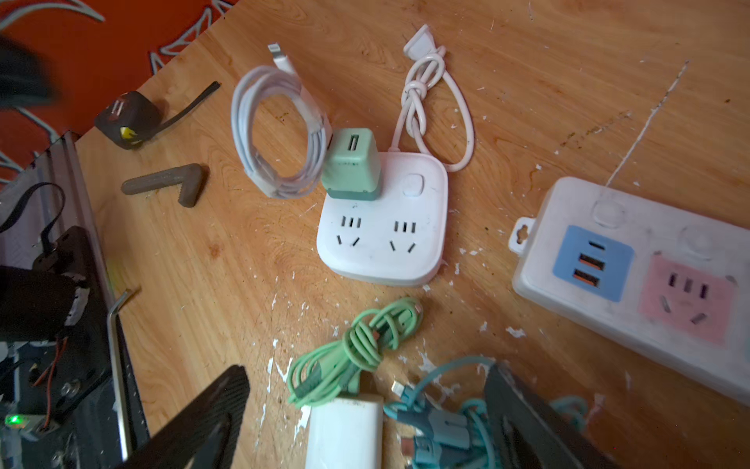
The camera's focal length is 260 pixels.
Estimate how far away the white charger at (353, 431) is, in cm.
16.7
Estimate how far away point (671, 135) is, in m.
0.20
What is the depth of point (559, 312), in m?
0.17
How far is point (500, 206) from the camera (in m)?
0.21
